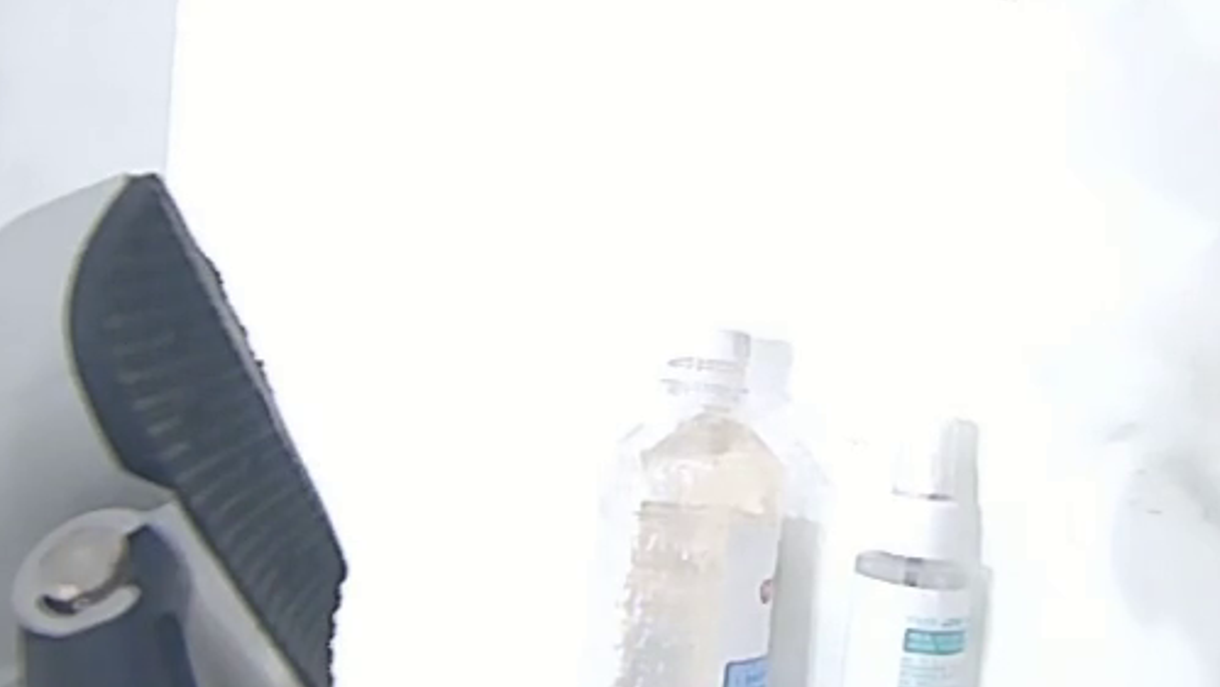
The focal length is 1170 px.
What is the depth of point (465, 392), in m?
0.473
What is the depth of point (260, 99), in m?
0.524
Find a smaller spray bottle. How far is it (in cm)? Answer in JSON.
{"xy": [920, 680], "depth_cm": 36.8}
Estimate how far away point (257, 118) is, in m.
0.524
